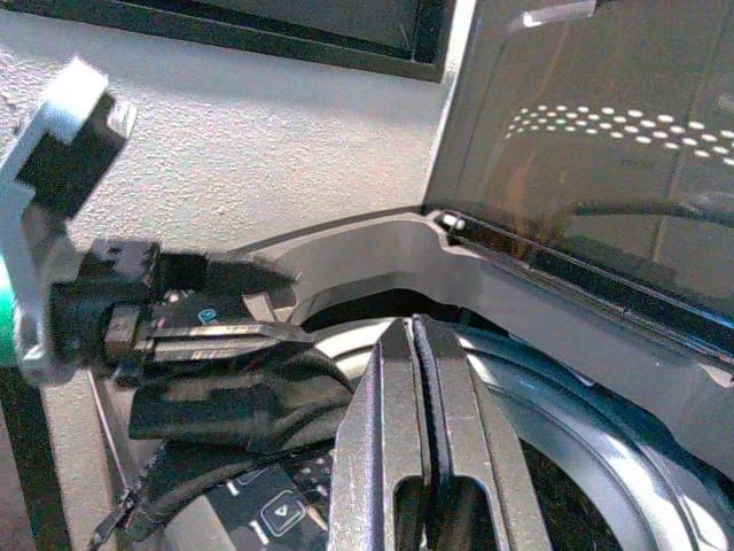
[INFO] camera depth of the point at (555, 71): 43.9 cm
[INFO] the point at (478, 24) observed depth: 48.9 cm
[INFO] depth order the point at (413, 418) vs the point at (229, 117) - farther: the point at (229, 117)
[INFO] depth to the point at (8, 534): 56.5 cm
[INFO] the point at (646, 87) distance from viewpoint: 38.3 cm
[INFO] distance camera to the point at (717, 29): 33.9 cm
